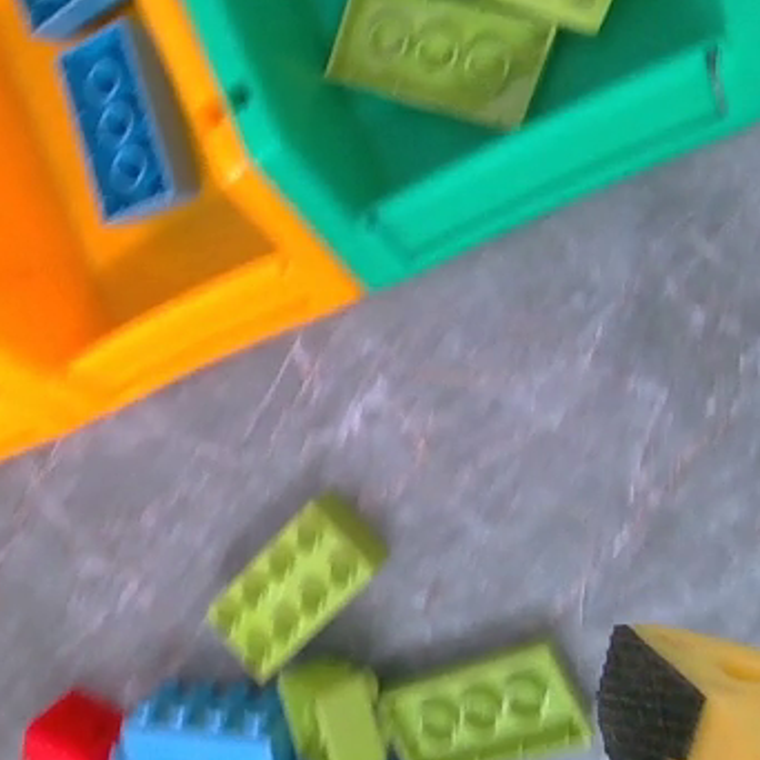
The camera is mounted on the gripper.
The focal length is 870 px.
Query: If a vertical line through the gripper splits the frame and I delete the piece holding the small blue studded plastic brick @ x=118, y=87, is it the left or right piece that gets deleted?
A: right B: left
Result: B
Query: Passing an item from the spot of the green brick @ x=418, y=45 to the spot of the small blue studded plastic brick @ x=118, y=87, which image direction does it move: right or left?
A: left B: right
Result: A
